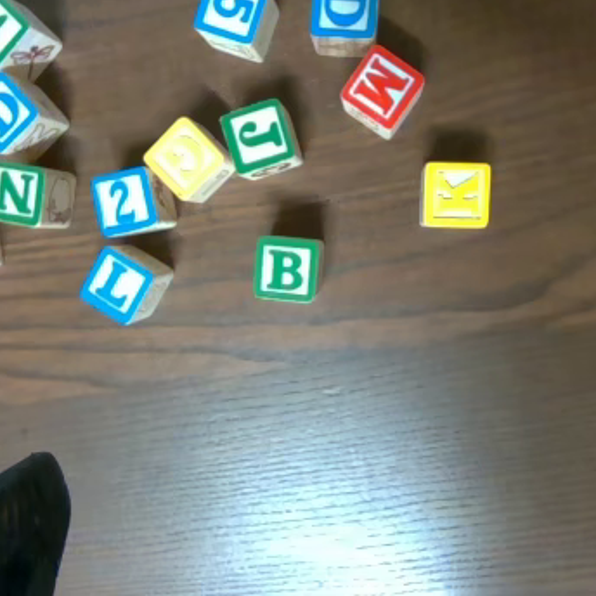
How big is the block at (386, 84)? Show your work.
Physical size ≈ 3.4 cm
Endpoints: (361, 122), (403, 61)
Apparent size = √((403 - 361)² + (122 - 61)²) = 74 px
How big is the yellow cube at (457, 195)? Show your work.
Physical size ≈ 3.1 cm
Endpoints: (423, 194), (489, 196)
Apparent size = √((489 - 423)² + (196 - 194)²) = 66 px
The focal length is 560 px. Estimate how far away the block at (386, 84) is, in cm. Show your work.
Distance from the camera = focal length × physical size / apparent size = 560 × 3.4 / 74 = 25.7 cm
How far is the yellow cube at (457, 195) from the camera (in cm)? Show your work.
Distance from the camera = focal length × physical size / apparent size = 560 × 3.1 / 66 = 26.3 cm
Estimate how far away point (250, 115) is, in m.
0.270
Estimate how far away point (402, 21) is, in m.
0.291
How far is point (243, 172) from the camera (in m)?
0.273
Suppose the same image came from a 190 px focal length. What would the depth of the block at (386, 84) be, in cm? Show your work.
Distance from the camera = focal length × physical size / apparent size = 190 × 3.4 / 74 = 8.7 cm
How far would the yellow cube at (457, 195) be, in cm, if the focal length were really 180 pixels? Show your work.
Distance from the camera = focal length × physical size / apparent size = 180 × 3.1 / 66 = 8.5 cm
